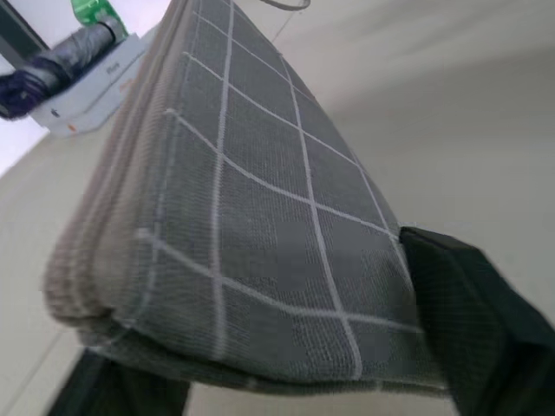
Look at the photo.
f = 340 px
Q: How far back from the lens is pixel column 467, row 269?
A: ~7 centimetres
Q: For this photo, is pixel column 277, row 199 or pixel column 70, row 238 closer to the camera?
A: Pixel column 70, row 238
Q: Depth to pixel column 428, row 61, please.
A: ~24 centimetres
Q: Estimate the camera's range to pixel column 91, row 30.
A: ~51 centimetres
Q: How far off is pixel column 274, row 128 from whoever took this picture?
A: ~11 centimetres
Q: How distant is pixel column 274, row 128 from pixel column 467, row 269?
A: ~7 centimetres
